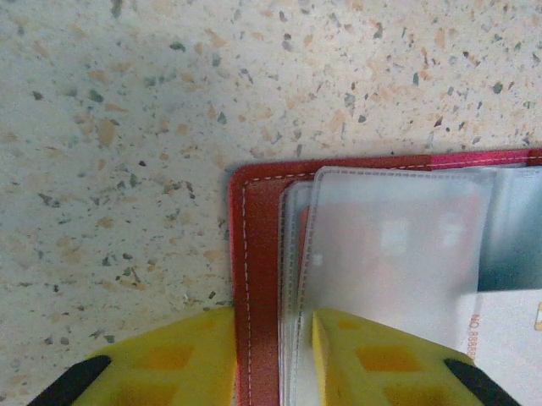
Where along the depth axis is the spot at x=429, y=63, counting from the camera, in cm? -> 8.8 cm
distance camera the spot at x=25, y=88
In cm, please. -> 6.2 cm
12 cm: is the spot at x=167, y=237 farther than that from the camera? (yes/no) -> no
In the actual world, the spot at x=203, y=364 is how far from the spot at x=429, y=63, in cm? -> 9.1 cm
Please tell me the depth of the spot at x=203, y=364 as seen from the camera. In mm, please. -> 61 mm
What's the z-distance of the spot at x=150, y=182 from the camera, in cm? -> 7.4 cm
